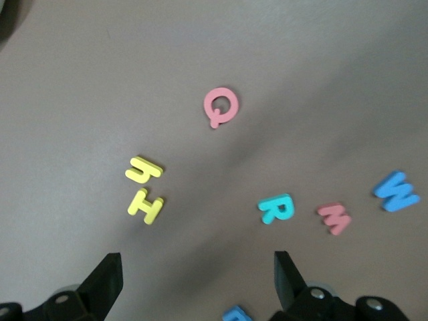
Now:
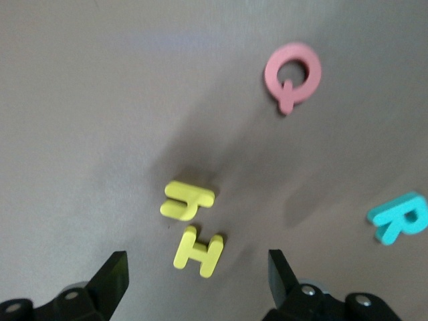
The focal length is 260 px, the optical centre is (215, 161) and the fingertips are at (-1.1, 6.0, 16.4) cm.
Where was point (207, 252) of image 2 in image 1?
[151, 207]
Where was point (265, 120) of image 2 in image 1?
[201, 129]
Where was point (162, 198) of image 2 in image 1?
[128, 166]
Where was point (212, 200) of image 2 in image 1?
[160, 174]
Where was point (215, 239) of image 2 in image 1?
[158, 200]
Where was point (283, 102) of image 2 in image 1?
[213, 121]
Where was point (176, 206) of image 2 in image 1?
[136, 173]
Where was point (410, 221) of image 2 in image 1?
[281, 211]
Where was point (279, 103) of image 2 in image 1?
[210, 121]
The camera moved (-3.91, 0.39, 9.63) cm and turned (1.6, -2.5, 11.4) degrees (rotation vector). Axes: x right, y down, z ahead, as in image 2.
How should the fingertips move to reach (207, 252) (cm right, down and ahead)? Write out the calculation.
Match in image 1: (151, 207)
Lens distortion: small
With the camera's turn undone = (151, 207) rotated by (-1.6, 2.5, -11.4) degrees = (173, 225)
Parallax in x = 173 - 207 = -34 px
Pixels from centre = 173 - 215 = -42 px
Depth = (focal length · move right - pixels from centre · move ahead) / parallax = (260 · (-3.91) - (-42) · 9.63) / (-34) = (-1016.6 - (-404.46)) / (-34) = -612.14 / (-34) = 18.0 cm
Right of the camera = (x - centre x) · depth / focal length = (207 - 215) · 18.0 / 260 = -0.6 cm
Down from the camera = (y - centre y) · depth / focal length = (252 - 161) · 18.0 / 260 = 6.3 cm
Offset = (right, down, depth) - fingertips = (-0.6, 6.3, 18.0) - (-1.1, 6.0, 16.4) = (0.5, 0.3, 1.6) cm
Is that point where the fingertips would close? no
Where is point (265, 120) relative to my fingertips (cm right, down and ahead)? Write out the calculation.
Match in image 1: (201, 129)
Lens distortion: small
With the camera's turn undone = (201, 129) rotated by (-1.6, 2.5, -11.4) degrees = (207, 139)
Parallax in x = 207 - 265 = -58 px
Pixels from centre = 207 - 215 = -8 px
Depth = (focal length · move right - pixels from centre · move ahead) / parallax = (260 · (-3.91) - (-8) · 9.63) / (-58) = (-1016.6 - (-77.04)) / (-58) = -939.56 / (-58) = 16.2 cm
Right of the camera = (x - centre x) · depth / focal length = (265 - 215) · 16.2 / 260 = 3.1 cm
Down from the camera = (y - centre y) · depth / focal length = (120 - 161) · 16.2 / 260 = -2.6 cm
Offset = (right, down, depth) - fingertips = (3.1, -2.6, 16.2) - (-1.1, 6.0, 16.4) = (4.2, -8.6, -0.2) cm
Is that point where the fingertips would close? no
